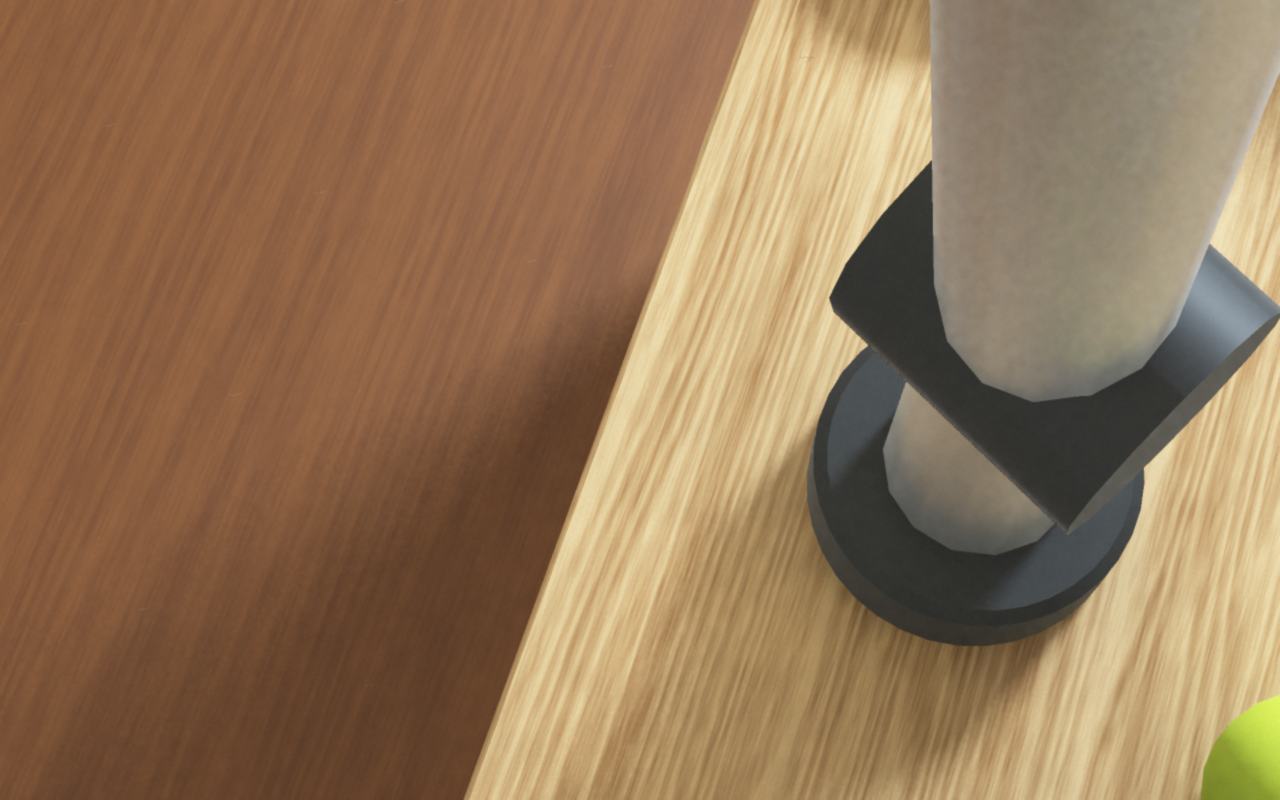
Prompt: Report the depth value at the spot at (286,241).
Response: about 169 cm

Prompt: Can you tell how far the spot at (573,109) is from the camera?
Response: about 173 cm

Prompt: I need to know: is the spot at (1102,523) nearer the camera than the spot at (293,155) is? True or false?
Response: true

